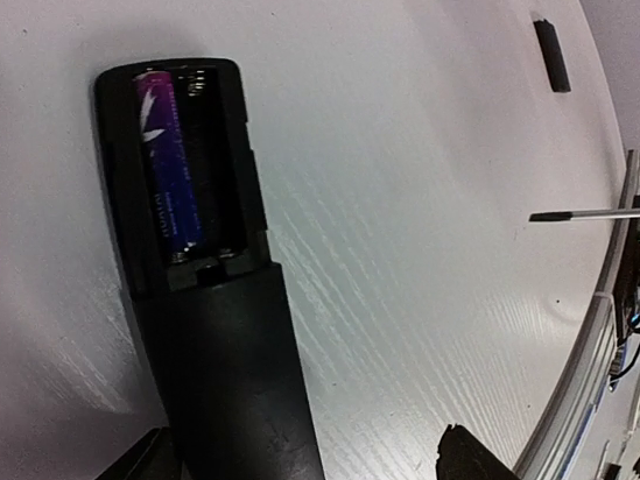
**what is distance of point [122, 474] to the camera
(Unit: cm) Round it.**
That's 7 cm.

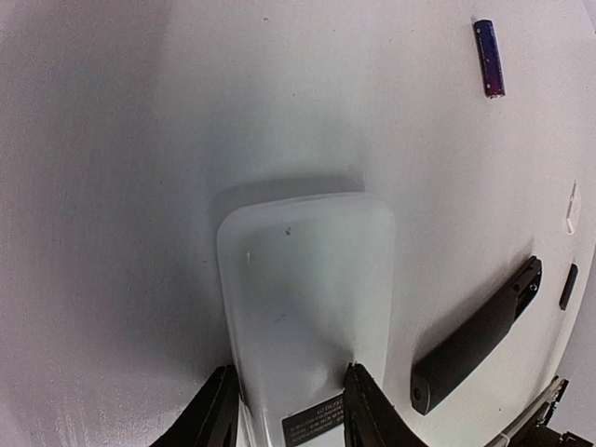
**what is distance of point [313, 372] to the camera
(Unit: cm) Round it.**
That's 9 cm.

